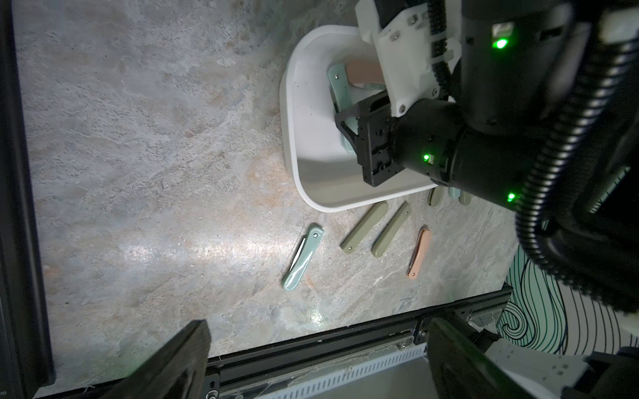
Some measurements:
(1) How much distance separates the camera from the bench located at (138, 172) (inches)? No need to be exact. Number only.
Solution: 8
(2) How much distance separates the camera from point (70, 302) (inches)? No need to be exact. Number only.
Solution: 9
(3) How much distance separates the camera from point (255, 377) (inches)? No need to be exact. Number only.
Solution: 13
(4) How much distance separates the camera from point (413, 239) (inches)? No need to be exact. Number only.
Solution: 16
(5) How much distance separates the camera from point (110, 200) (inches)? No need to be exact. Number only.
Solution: 8
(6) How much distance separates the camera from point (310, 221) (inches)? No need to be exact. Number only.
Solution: 12
